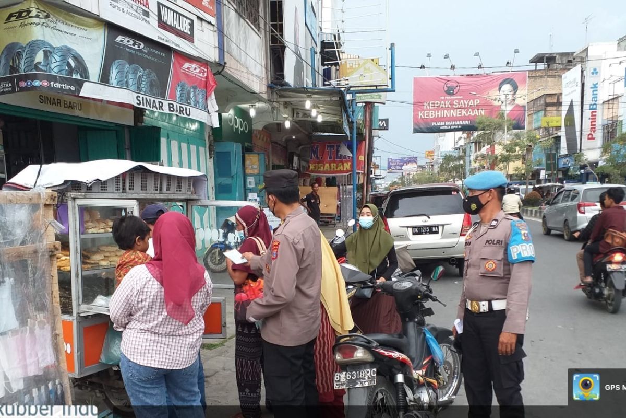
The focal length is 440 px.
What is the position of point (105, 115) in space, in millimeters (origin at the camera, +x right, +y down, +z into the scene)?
(-3075, -1389, 6570)

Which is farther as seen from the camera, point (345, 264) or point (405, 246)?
point (405, 246)

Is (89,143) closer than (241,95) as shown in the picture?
Yes

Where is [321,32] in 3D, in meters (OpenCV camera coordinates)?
(0.36, -7.31, 18.41)

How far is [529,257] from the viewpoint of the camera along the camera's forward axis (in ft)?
8.59

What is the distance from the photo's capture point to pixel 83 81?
4.88m

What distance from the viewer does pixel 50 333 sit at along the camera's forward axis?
2391 mm

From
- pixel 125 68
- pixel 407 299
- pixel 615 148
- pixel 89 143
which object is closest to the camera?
pixel 407 299

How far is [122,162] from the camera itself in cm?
343

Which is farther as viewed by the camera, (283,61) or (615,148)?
(615,148)

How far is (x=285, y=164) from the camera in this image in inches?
747

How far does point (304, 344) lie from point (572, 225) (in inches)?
487

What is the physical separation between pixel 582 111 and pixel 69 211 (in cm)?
3937

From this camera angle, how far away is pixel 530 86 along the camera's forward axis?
49.3 m

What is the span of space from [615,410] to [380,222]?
8.41 ft

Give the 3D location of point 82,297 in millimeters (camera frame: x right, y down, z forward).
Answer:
(-1670, 641, 3213)

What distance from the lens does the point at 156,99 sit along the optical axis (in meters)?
6.20

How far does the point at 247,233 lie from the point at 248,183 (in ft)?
28.8

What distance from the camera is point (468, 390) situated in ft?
9.71

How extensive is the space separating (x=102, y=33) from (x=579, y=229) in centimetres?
1208

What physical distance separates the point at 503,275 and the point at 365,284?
1069 millimetres

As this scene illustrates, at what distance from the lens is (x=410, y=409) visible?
9.38 feet

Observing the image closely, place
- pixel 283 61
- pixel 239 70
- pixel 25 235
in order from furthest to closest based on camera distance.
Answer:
pixel 283 61
pixel 239 70
pixel 25 235
